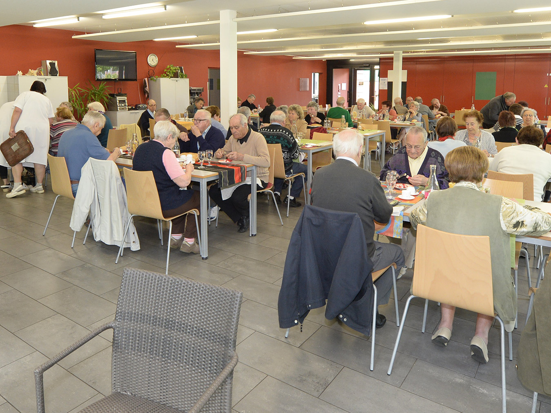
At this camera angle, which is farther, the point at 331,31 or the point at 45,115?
the point at 331,31

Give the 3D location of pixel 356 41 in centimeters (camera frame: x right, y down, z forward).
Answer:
(202, -408, 1351)

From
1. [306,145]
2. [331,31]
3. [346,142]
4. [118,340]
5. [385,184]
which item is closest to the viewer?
[118,340]

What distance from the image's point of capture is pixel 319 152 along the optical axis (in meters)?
7.64

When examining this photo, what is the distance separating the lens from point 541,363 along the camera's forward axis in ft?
7.15

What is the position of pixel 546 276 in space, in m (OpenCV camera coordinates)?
(1.06, 0.27, 2.11)

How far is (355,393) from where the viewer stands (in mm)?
2692

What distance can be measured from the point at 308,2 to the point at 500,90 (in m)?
11.7

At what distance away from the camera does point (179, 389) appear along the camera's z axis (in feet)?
6.14

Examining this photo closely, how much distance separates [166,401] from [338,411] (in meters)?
0.97

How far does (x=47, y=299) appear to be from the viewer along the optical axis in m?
3.93

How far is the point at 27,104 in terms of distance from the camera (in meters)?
7.55

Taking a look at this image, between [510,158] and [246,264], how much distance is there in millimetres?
2350

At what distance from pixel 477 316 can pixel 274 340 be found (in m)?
1.24

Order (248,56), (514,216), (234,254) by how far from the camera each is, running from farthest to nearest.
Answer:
1. (248,56)
2. (234,254)
3. (514,216)

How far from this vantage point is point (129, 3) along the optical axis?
24.0 feet

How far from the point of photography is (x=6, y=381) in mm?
2854

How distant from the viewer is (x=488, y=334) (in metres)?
3.23

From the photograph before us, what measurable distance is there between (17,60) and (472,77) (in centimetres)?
1414

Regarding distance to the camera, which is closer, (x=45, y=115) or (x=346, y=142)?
(x=346, y=142)

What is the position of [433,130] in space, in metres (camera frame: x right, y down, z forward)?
(3.68, -1.76, 12.60)

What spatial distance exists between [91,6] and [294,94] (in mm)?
14415

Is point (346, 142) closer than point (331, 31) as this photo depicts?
Yes
